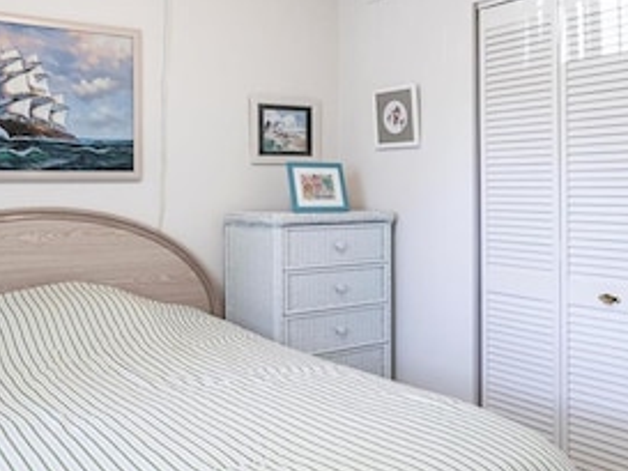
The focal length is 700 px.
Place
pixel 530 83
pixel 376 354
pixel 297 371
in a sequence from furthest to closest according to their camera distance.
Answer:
pixel 376 354 → pixel 530 83 → pixel 297 371

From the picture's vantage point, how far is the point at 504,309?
9.75 feet

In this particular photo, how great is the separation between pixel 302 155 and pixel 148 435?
83.3 inches

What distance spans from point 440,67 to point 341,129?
2.38ft

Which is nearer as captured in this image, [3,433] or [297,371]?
[3,433]

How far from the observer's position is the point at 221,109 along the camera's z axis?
3266 millimetres

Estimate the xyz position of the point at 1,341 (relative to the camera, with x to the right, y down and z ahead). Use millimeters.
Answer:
(-1043, 347, 2305)

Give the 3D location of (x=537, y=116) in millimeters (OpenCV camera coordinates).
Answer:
(876, -478, 2770)

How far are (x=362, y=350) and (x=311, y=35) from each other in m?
1.61

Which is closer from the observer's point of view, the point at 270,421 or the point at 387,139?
the point at 270,421

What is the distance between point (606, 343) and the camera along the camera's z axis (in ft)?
8.60

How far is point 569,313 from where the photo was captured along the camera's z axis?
2.73 m

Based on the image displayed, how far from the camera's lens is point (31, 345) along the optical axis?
7.61ft

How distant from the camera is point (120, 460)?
152 cm

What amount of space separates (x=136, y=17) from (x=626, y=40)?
196cm

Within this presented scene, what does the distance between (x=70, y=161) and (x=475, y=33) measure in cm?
179

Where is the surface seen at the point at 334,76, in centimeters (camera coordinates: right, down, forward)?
(11, -85, 366)

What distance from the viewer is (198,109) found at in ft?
10.5

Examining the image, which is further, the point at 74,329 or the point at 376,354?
the point at 376,354

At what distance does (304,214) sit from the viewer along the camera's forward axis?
10.1 feet

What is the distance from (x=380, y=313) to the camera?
3312mm

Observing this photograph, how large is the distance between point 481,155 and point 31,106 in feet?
6.16

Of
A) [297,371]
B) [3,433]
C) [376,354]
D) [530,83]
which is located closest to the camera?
[3,433]
